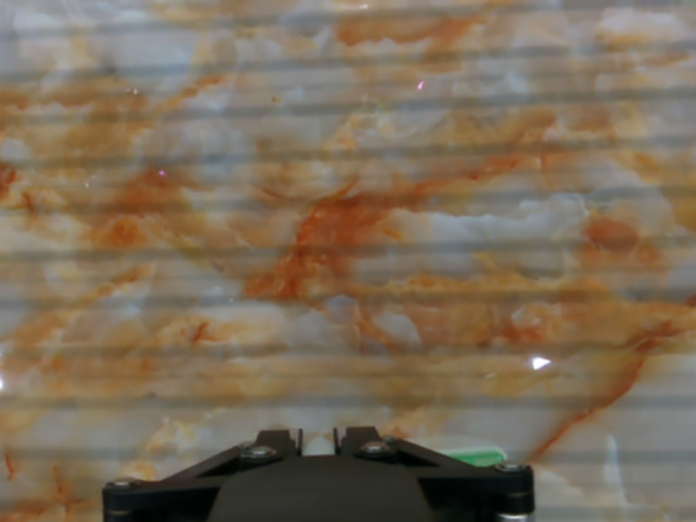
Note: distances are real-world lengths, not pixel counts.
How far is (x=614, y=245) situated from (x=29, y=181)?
1.588ft

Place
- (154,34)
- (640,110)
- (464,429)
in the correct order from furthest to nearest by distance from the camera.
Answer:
(154,34)
(640,110)
(464,429)

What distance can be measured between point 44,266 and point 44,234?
0.027m

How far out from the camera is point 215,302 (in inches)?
20.83

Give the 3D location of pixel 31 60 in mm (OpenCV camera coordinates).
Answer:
(-280, -177, 574)

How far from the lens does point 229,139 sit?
55.1cm

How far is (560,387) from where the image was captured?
50.4cm

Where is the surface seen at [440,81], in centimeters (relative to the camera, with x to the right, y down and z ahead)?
(7.6, -14.8, 54.9)

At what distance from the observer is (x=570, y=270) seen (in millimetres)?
518

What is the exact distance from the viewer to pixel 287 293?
0.527 meters

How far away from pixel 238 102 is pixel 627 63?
32.0 cm

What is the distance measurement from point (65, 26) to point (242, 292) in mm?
289

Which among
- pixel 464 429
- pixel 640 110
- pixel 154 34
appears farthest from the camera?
pixel 154 34

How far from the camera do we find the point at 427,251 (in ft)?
1.728

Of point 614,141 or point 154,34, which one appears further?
point 154,34

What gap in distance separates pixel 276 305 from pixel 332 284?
4.9 centimetres

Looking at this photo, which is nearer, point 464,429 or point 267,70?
point 464,429

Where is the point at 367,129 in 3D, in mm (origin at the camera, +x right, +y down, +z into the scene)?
(16, -109, 546)

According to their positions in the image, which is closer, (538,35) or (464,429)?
(464,429)

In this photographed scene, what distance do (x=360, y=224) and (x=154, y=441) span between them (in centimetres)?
23.9

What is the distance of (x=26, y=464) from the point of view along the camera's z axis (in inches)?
20.29

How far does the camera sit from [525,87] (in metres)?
0.544

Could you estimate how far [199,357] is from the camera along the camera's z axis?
52.2cm
